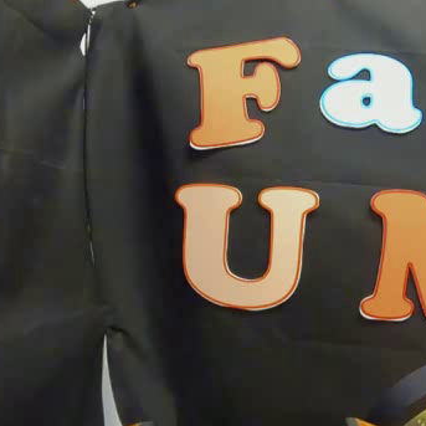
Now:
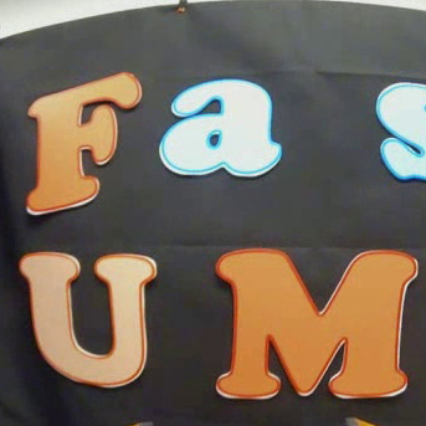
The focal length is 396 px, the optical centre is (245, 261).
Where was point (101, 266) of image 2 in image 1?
[265, 196]
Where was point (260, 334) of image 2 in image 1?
[402, 262]
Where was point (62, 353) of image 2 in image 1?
[211, 278]
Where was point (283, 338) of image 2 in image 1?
[420, 266]
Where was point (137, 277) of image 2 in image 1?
[300, 207]
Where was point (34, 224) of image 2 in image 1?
[193, 159]
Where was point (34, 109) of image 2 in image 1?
[193, 60]
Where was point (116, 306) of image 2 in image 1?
[276, 232]
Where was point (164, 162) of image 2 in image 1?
[324, 114]
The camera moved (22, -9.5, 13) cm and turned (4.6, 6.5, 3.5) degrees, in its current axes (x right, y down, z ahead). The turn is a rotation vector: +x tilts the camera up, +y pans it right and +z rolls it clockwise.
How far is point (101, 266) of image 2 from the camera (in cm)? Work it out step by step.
Match in image 1: (265, 196)
Lens distortion: too large to triangulate
Depth ≈ 73.7 cm
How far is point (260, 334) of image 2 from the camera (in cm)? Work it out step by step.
Match in image 1: (402, 262)
Lens distortion: too large to triangulate
Depth ≈ 71.3 cm
